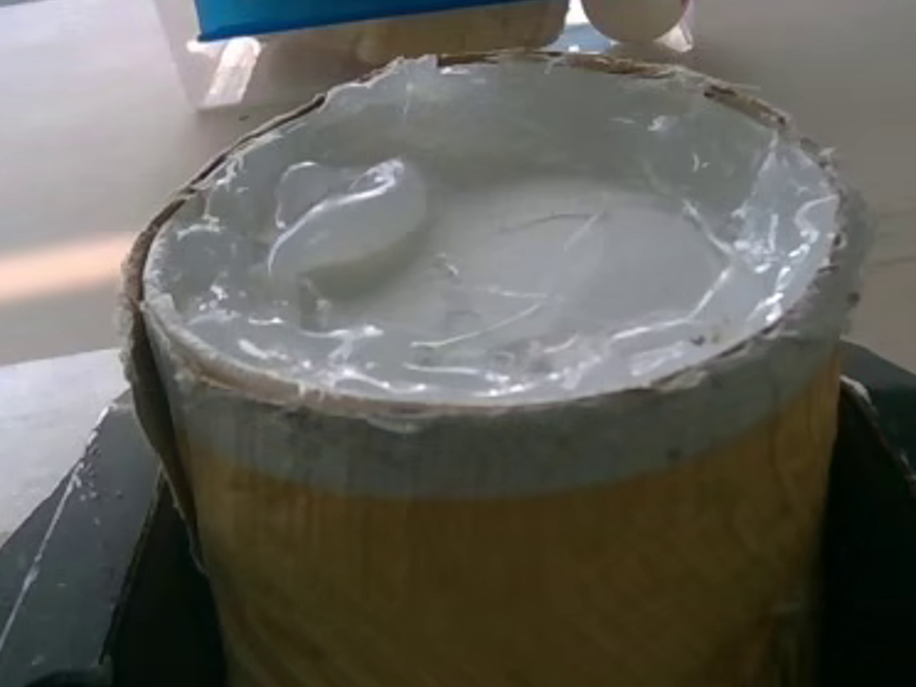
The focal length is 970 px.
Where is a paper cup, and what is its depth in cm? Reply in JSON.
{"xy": [496, 459], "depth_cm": 5.6}
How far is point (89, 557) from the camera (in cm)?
6.5
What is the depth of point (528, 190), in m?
0.081
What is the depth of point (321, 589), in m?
0.061
